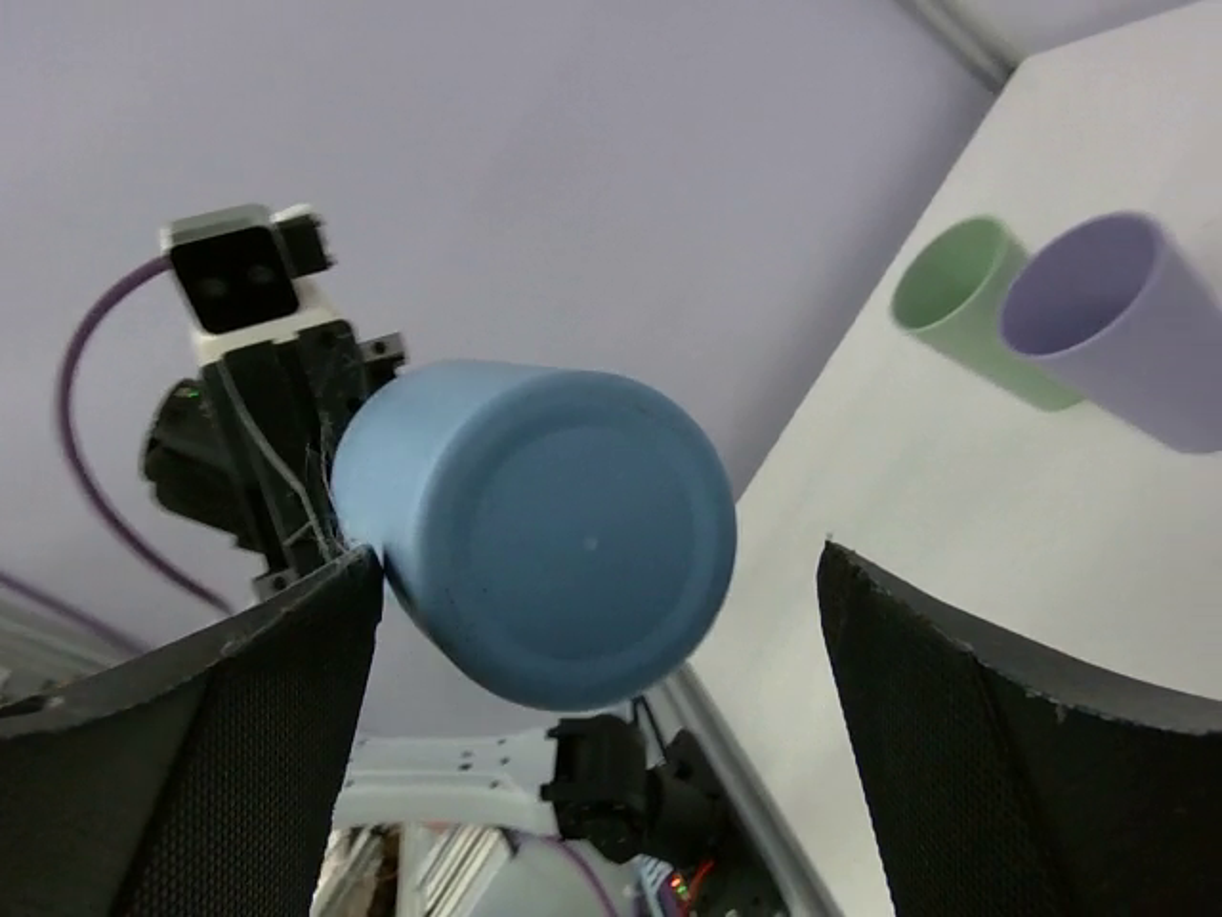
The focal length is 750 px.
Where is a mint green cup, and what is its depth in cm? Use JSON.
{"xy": [951, 287], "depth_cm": 51.8}
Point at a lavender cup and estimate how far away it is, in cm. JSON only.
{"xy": [1142, 342], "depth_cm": 35.0}
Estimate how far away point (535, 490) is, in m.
0.13
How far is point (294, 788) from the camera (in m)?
0.11
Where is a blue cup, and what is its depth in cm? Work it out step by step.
Position in the image: (545, 511)
Opposite edges: (414, 621), (678, 407)
Apparent size = √((678 - 414)² + (621 - 407)²) = 340 px
Real size ≈ 5.9 cm
Distance = focal length × real size / apparent size = 750 × 5.9 / 340 = 13.0 cm
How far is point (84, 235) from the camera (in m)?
0.67
